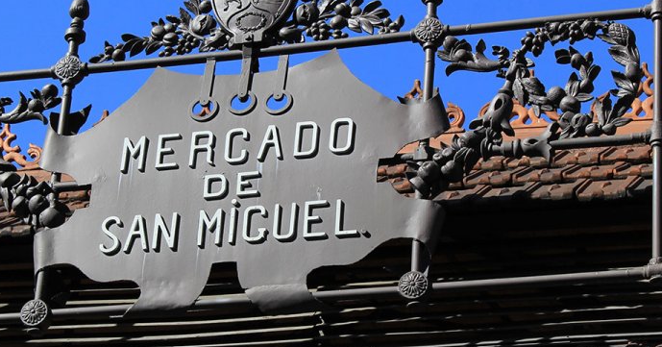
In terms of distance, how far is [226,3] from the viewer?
31.7 feet

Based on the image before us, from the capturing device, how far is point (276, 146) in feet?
30.3

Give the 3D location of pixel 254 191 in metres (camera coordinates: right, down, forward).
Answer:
(-0.38, 0.09, 9.13)

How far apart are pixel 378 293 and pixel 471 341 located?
77 centimetres

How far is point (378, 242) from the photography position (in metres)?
8.79

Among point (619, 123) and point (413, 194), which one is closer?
point (619, 123)

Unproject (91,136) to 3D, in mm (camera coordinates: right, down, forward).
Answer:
(-1239, -194, 9510)

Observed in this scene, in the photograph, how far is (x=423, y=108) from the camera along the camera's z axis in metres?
9.06

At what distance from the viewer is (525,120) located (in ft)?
39.2

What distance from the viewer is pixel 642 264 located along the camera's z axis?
30.3 ft

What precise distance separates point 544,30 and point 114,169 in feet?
7.46

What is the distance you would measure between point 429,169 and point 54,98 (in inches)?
83.8

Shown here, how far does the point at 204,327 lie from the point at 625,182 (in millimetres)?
2275

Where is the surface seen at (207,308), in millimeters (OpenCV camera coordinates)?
(-596, 647, 8856)

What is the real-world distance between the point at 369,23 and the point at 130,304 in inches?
74.5

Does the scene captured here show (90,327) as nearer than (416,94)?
Yes

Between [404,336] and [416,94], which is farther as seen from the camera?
[416,94]

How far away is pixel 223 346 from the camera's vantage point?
30.7 feet

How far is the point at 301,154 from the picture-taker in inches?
360

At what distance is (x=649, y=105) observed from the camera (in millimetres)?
11727

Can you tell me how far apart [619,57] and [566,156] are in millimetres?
1714
